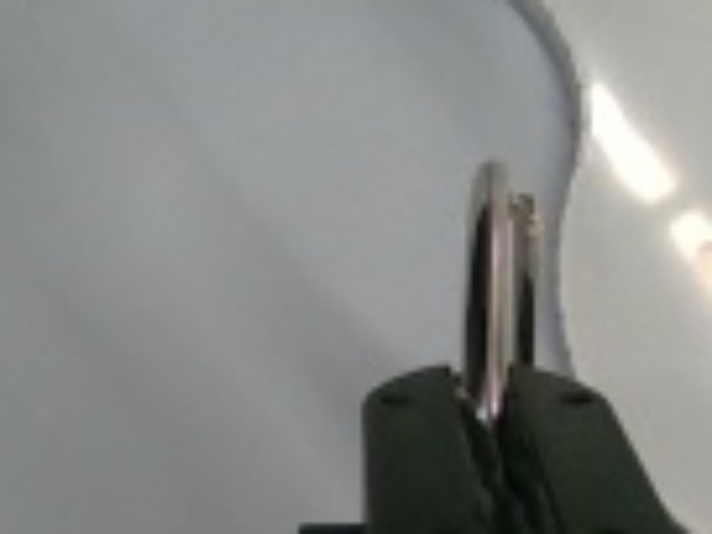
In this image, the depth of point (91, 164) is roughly 33 centimetres.
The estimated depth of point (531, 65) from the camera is 32 centimetres.
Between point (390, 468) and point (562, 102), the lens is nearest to point (390, 468).
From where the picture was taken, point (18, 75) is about 34 centimetres away.
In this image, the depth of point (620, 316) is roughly 30 centimetres.
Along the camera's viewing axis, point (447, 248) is 32 centimetres out.
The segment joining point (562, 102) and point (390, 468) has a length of 24 centimetres.
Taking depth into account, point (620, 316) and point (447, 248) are 5 centimetres apart.
